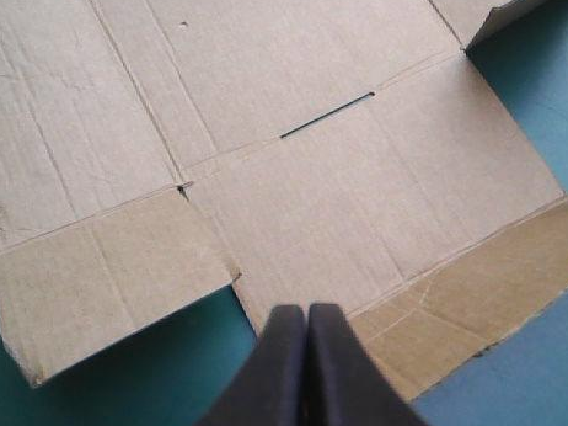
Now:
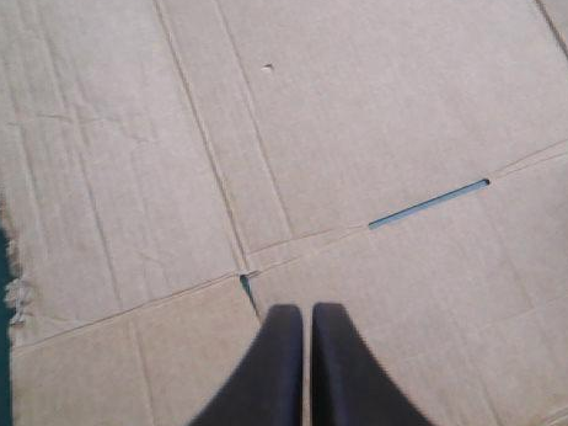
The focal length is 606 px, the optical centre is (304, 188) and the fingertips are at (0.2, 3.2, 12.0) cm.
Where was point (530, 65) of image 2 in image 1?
[396, 3]
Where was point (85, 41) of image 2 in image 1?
[23, 16]
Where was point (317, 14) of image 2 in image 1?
out of view
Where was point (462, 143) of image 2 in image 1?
[349, 67]
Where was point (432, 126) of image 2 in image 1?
[323, 56]
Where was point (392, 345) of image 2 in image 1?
[308, 222]
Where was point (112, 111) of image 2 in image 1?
[53, 68]
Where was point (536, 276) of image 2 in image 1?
[418, 159]
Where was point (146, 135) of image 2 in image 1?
[84, 85]
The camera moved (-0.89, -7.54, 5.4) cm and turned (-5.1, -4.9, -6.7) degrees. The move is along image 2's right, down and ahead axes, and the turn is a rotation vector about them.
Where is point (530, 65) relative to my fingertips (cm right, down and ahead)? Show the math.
In image 1: (396, 3)
Lens distortion: small
With the camera's turn undone = (396, 3) rotated by (5.1, 4.9, 6.7) degrees = (479, -46)
Parallax in y = -46 - 65 = -111 px
Pixels from centre = -46 - 188 = -234 px
Depth = (focal length * move down - pixels from centre * move ahead) / parallax = (606 * (-7.54) - (-234) * 5.4) / (-111) = (-4569.24 - (-1263.6)) / (-111) = -3305.64 / (-111) = 29.8 cm
Right of the camera = (x - centre x) * depth / focal length = (530 - 304) * 29.8 / 606 = 11.1 cm
Down from the camera = (y - centre y) * depth / focal length = (65 - 188) * 29.8 / 606 = -6.0 cm
From the fingertips = (right, down, depth) - fingertips = (11.1, -6.0, 29.8) - (0.2, 3.2, 12.0) = (10.9, -9.2, 17.8) cm
Would closing now pinch that exact spot? no
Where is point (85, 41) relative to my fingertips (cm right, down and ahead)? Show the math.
In image 1: (23, 16)
Lens distortion: small
With the camera's turn undone = (23, 16) rotated by (5.1, 4.9, 6.7) degrees = (101, -66)
Parallax in y = -66 - 41 = -107 px
Pixels from centre = -66 - 188 = -254 px
Depth = (focal length * move down - pixels from centre * move ahead) / parallax = (606 * (-7.54) - (-254) * 5.4) / (-107) = (-4569.24 - (-1371.6)) / (-107) = -3197.64 / (-107) = 29.9 cm
Right of the camera = (x - centre x) * depth / focal length = (85 - 304) * 29.9 / 606 = -10.8 cm
Down from the camera = (y - centre y) * depth / focal length = (41 - 188) * 29.9 / 606 = -7.3 cm
From the fingertips = (right, down, depth) - fingertips = (-10.8, -7.3, 29.9) - (0.2, 3.2, 12.0) = (-11.0, -10.5, 17.9) cm
Would closing now pinch that exact spot? no
